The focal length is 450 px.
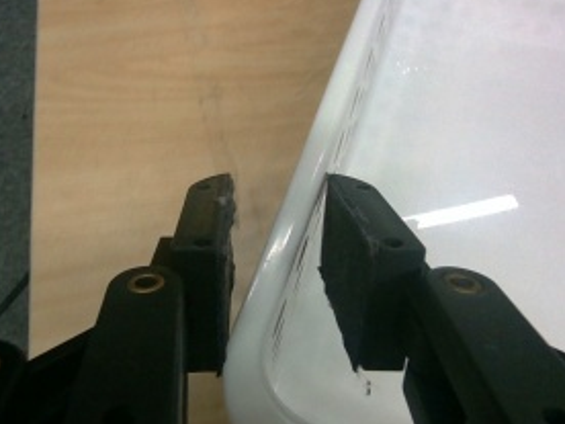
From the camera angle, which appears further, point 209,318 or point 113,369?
point 209,318

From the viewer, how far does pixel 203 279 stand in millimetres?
78

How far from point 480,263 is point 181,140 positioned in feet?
0.43

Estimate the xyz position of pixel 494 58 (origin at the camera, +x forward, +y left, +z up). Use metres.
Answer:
(0.225, -0.102, 0.075)

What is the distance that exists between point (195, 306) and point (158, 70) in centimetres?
16.2

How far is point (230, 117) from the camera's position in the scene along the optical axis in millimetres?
199

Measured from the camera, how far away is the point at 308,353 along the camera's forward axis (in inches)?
5.67

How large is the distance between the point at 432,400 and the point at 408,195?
0.13m

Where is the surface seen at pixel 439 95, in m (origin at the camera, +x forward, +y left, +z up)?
(0.212, -0.072, 0.054)

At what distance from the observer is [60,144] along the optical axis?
186 millimetres

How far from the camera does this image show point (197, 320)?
0.260 feet

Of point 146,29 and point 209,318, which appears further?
point 146,29

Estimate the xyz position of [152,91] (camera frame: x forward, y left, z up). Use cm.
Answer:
(20.3, 6.2, 5.7)

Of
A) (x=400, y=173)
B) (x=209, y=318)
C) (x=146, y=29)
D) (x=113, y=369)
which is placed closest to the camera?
(x=113, y=369)

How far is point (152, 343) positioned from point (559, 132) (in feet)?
0.69

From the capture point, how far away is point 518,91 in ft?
0.71

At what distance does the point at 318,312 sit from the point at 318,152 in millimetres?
61

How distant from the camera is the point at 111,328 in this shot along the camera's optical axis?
0.199 ft

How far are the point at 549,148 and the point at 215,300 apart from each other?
0.18m

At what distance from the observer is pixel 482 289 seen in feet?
0.24

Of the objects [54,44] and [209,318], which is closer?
[209,318]

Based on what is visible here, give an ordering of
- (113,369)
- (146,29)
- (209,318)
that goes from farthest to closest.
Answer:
(146,29), (209,318), (113,369)

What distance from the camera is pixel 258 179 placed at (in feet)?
0.61
